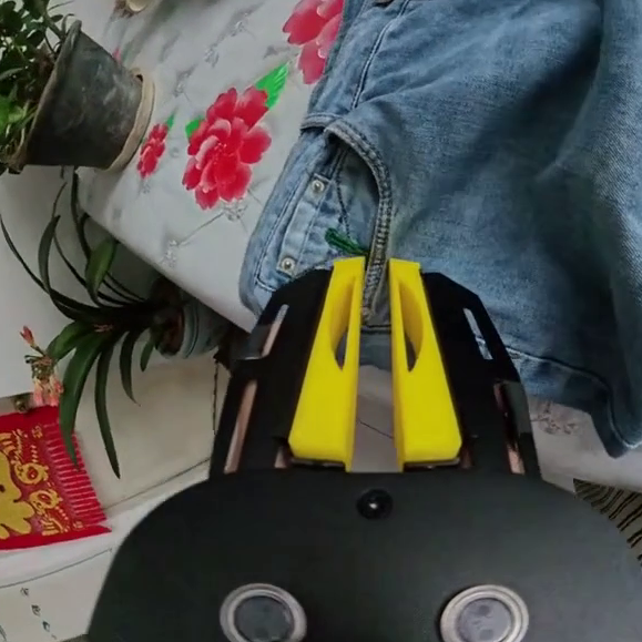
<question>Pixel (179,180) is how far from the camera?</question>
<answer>approx. 27.5 centimeters</answer>
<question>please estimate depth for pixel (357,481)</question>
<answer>approx. 5.6 centimeters</answer>
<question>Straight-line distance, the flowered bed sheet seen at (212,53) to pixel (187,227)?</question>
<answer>approx. 18.9 centimeters</answer>
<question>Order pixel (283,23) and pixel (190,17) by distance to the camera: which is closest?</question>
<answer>pixel (283,23)</answer>
